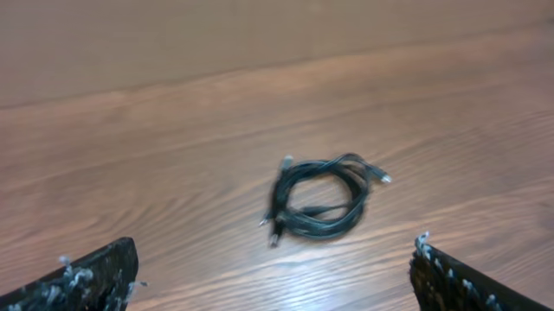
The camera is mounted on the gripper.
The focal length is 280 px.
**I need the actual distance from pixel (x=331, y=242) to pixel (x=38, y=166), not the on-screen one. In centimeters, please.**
Measured in 3D, the distance from pixel (x=331, y=242) to pixel (x=38, y=166) is 45.1 cm.

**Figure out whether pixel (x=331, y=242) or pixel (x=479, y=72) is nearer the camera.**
Of the two, pixel (x=479, y=72) and pixel (x=331, y=242), the one nearest the camera is pixel (x=331, y=242).

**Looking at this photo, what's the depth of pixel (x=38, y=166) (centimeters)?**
The photo places pixel (x=38, y=166) at a depth of 42.5 cm.

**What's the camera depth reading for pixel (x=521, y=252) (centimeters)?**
The distance between the camera and pixel (x=521, y=252) comes out to 37.2 cm.

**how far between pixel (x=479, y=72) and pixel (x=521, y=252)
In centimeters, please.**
As the crow flies, pixel (x=479, y=72) to pixel (x=521, y=252) is 39.2 cm.

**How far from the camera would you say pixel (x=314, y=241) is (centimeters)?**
Pixel (x=314, y=241) sits 37.2 cm from the camera.

